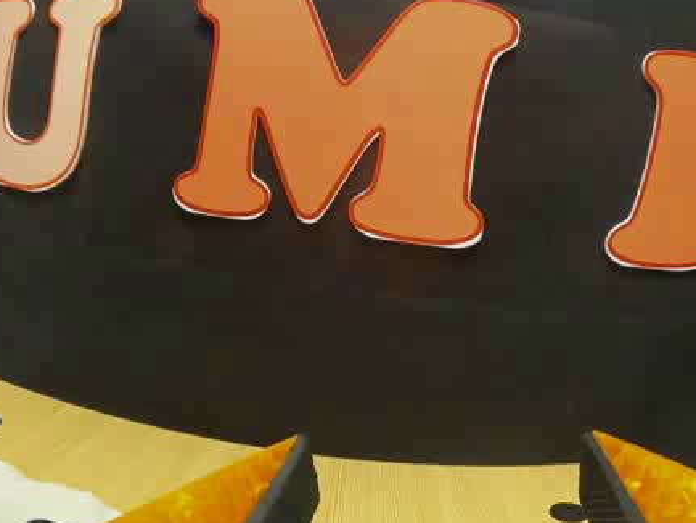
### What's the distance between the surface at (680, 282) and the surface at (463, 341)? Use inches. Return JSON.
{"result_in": 11.3}

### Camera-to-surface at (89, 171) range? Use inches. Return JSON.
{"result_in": 22.4}

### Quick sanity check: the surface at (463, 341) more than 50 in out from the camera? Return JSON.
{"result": false}

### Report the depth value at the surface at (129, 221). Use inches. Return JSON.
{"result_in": 23.0}

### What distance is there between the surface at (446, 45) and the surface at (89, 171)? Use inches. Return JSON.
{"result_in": 17.7}

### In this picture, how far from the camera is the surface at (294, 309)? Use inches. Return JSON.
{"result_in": 23.6}

